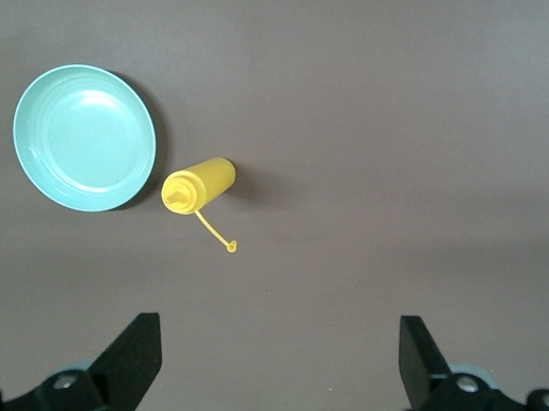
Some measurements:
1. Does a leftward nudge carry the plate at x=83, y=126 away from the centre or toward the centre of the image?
away from the centre
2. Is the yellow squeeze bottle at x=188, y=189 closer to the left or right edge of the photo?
left
